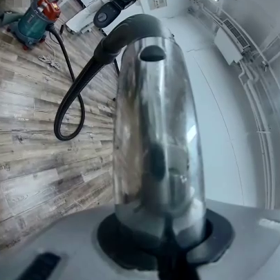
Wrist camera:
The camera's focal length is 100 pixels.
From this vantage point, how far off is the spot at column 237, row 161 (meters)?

1.85 metres

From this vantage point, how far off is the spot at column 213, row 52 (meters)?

1.91 metres

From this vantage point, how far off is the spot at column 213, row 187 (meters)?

2.03 metres

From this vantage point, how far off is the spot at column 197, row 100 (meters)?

2.15 metres

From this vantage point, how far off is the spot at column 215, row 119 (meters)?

2.03 metres

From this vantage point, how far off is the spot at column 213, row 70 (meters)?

1.97 metres

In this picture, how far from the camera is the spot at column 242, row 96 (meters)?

1.76 metres

